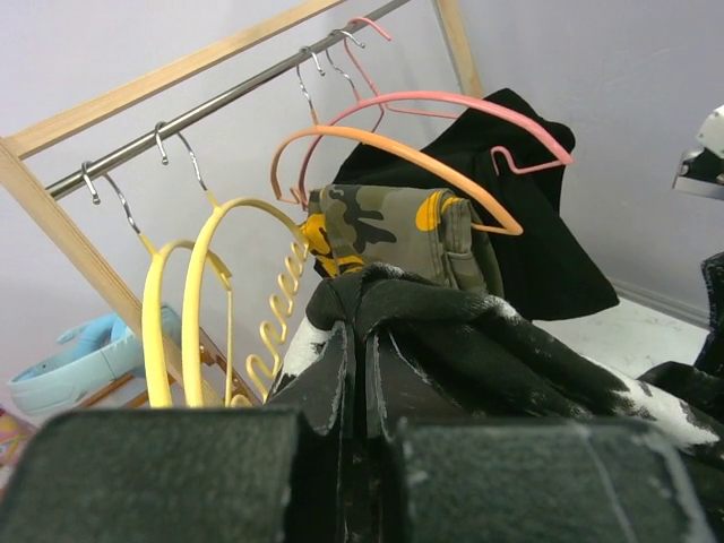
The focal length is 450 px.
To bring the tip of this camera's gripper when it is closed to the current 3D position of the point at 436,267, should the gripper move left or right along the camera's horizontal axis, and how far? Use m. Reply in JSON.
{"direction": "right", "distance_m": 0.068}

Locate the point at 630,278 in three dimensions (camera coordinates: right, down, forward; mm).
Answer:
(469, 10, 787)

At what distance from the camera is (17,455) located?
540mm

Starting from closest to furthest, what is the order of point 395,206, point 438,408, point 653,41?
point 438,408 → point 395,206 → point 653,41

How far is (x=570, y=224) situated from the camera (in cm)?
84.2

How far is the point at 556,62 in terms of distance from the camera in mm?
668

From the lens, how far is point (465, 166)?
1.481 ft

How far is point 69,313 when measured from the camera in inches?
28.15

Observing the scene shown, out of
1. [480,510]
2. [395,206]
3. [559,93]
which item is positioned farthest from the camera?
[559,93]

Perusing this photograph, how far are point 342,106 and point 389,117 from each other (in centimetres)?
9.1

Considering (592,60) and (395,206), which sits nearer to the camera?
(395,206)

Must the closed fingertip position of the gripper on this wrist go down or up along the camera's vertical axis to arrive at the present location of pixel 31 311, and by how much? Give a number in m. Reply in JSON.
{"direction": "down", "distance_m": 0.042}

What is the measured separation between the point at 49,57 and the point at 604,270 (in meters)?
0.96

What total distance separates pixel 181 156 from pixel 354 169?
0.30 m

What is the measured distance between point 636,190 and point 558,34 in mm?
262

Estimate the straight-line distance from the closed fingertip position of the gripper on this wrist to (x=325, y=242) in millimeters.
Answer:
460

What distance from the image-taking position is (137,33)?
0.63 m

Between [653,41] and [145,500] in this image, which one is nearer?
[145,500]

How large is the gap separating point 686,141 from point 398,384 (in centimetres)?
66.0

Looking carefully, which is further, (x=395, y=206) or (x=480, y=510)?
(x=395, y=206)

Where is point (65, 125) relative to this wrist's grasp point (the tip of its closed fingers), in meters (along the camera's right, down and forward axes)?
(-0.193, -0.114, 0.133)

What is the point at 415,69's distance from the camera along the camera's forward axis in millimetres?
821

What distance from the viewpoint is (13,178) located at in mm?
263

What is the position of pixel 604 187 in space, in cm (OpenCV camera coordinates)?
(38.9, -14.2, 72.4)

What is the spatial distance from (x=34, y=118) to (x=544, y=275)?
2.321 ft

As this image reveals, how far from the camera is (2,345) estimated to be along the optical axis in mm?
687

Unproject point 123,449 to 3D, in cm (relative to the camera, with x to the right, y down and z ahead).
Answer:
(-1.8, 1.3, 3.3)
